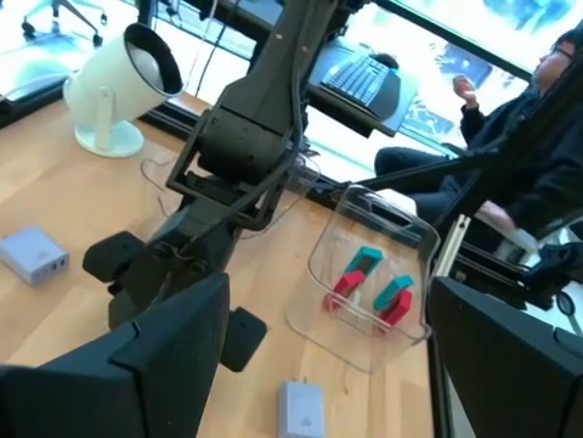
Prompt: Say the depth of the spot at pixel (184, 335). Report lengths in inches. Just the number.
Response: 2.9

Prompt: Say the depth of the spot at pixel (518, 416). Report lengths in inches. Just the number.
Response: 2.8

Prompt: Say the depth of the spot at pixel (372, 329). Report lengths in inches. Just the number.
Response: 22.7

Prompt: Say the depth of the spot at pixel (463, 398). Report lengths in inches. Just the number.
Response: 3.5

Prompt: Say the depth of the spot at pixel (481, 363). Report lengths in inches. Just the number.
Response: 3.2

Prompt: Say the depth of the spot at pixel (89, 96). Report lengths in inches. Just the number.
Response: 22.1

